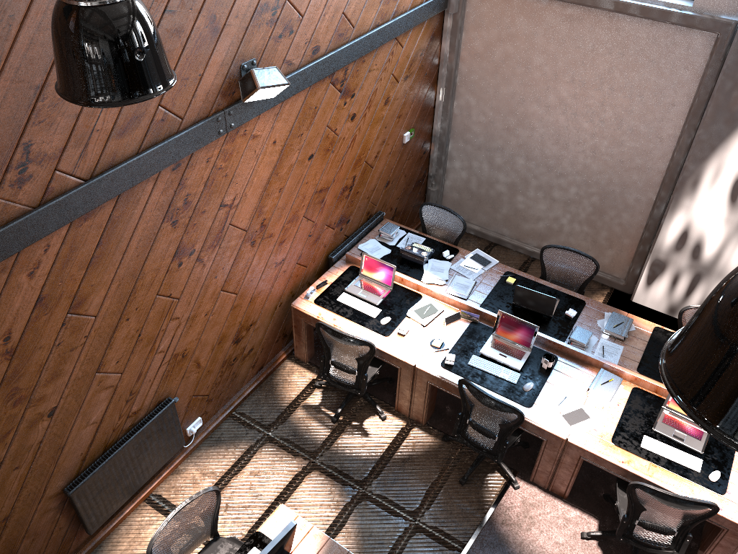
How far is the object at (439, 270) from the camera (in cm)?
653.2
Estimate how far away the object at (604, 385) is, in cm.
537.7
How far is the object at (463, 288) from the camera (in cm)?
633.8
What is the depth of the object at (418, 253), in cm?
667.4
